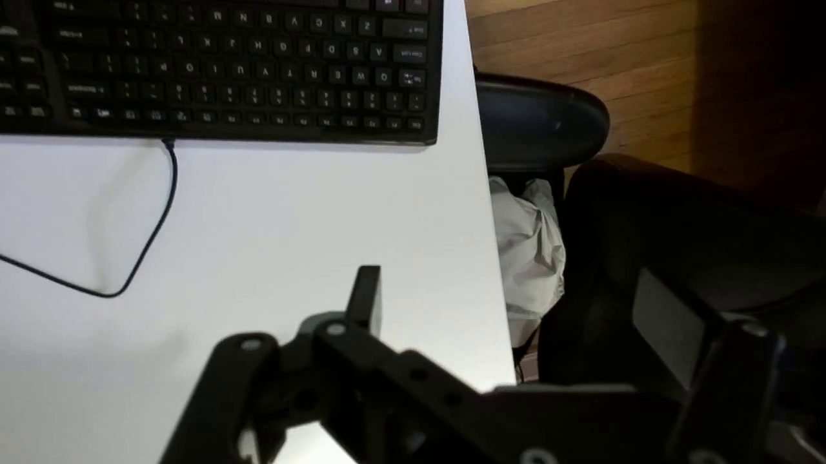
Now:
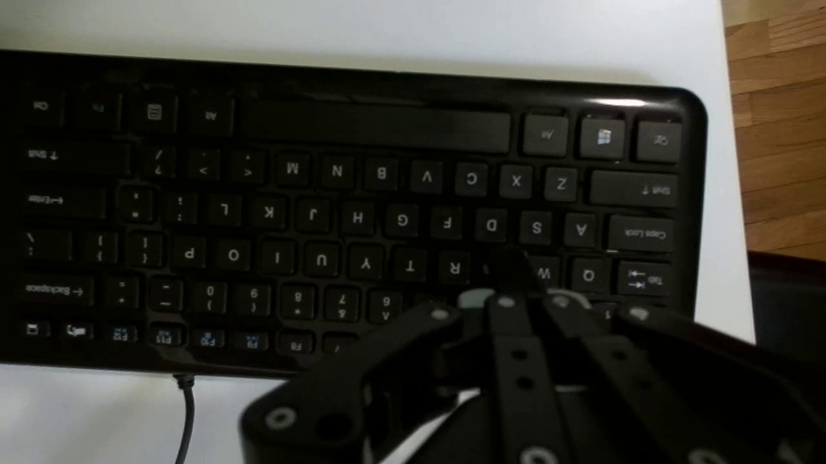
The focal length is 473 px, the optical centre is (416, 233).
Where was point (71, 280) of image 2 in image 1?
[95, 83]
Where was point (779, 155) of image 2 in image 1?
[620, 19]
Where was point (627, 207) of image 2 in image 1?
[402, 39]
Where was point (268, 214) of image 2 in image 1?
[207, 43]
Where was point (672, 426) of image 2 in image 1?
on the gripper
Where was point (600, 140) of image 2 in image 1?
[386, 1]
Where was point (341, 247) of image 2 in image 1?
[250, 62]
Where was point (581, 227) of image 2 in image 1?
[378, 50]
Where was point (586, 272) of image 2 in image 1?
[382, 75]
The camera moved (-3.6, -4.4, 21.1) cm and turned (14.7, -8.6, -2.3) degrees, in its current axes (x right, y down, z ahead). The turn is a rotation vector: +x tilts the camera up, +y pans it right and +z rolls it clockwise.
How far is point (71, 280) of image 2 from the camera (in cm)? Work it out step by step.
Same point in image 1: (95, 83)
Lens distortion: small
Without the rotation = (95, 83) rotated by (-14.7, 8.6, 2.3) degrees = (205, 206)
Disparity in x = 205 − 71 = 134 px
Pixels from centre = 205 − 416 = -211 px
Depth = (focal length × move right − pixels from centre × move ahead) / disparity = (473 × (-3.6) − (-211) × 21.1) / 134 = (-1702.8 − (-4452.1)) / 134 = 2749.3 / 134 = 20.5 cm
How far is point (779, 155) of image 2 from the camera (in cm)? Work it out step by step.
Same point in image 1: (620, 19)
Lens distortion: small
Without the rotation = (620, 19) rotated by (-14.7, 8.6, 2.3) degrees = (697, 152)
Disparity in x = 697 − 779 = -82 px
Pixels from centre = 697 − 416 = 281 px
Depth = (focal length × move right − pixels from centre × move ahead) / disparity = (473 × (-3.6) − 281 × 21.1) / (-82) = (-1702.8 − 5929.1) / (-82) = -7631.9 / (-82) = 93.1 cm
